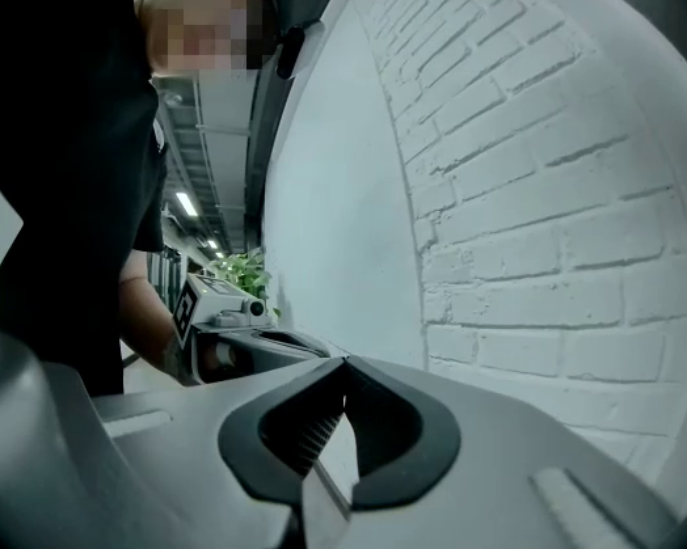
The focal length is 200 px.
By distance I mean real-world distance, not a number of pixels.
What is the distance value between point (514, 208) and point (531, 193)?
0.030 m

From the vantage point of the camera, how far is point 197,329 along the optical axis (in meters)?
0.160

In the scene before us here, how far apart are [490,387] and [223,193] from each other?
14.220 feet

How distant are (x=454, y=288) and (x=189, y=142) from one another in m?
3.598

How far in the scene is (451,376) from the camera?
28.8cm

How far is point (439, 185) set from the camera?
30.0cm

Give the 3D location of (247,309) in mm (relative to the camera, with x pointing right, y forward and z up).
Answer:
(-109, 212, -40)

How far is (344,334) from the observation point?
2.061 feet

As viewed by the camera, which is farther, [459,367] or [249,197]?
[249,197]

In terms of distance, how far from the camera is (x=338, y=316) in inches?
25.88

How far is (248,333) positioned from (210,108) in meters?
2.755

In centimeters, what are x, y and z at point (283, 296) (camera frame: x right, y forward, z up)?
(-46.7, 151.9, -17.6)

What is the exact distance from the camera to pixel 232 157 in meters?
2.477

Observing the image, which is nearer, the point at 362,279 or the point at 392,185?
the point at 392,185

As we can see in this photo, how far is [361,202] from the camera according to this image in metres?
0.514

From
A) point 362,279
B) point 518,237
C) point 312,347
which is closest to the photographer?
point 312,347

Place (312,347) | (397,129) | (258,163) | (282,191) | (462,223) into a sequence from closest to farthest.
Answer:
(312,347) → (462,223) → (397,129) → (282,191) → (258,163)

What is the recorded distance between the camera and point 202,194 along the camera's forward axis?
345.1 cm

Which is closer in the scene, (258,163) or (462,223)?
(462,223)

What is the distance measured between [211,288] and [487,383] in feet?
1.263

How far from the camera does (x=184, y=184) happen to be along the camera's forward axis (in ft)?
9.859

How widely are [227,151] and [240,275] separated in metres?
2.227

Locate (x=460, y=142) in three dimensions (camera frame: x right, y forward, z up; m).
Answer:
(0.188, 0.251, 0.213)
